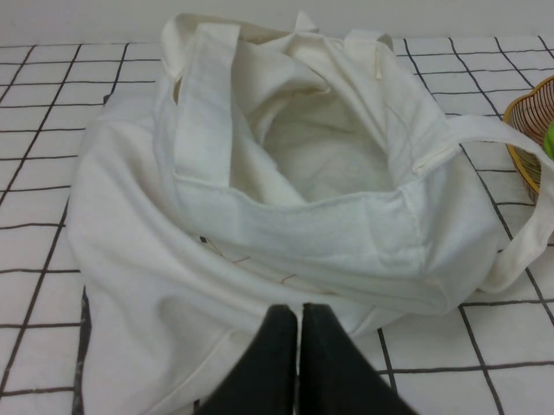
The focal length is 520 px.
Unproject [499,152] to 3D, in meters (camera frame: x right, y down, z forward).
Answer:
(0.171, -0.042, 0.399)

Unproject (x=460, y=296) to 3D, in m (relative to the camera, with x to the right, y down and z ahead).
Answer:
(0.083, 0.041, 0.235)

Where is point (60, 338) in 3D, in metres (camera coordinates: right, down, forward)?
(-0.114, 0.069, 0.277)

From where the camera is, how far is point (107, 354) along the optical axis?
0.814 feet

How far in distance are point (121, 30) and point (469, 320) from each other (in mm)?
428

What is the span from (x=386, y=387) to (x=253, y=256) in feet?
0.483

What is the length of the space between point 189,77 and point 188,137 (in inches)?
1.67

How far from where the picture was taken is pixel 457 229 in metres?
0.223

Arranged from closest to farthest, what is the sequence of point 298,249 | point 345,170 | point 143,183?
point 298,249, point 143,183, point 345,170

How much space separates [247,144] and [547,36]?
0.467m

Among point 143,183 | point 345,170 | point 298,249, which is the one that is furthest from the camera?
point 345,170

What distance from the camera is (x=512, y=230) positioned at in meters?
0.334

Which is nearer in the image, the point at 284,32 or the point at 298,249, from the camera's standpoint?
the point at 298,249

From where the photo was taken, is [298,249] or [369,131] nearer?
[298,249]

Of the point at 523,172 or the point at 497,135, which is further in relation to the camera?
the point at 523,172

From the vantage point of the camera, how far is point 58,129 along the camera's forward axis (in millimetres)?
423

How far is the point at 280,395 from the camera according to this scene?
7.8 centimetres

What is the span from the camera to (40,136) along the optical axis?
0.416 m

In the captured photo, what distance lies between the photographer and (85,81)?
0.478 meters

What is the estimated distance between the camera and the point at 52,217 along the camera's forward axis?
0.347 meters

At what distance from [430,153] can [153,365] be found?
16.3 cm

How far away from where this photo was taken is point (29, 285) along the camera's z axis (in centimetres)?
30.4

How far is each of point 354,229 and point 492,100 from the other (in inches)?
12.12
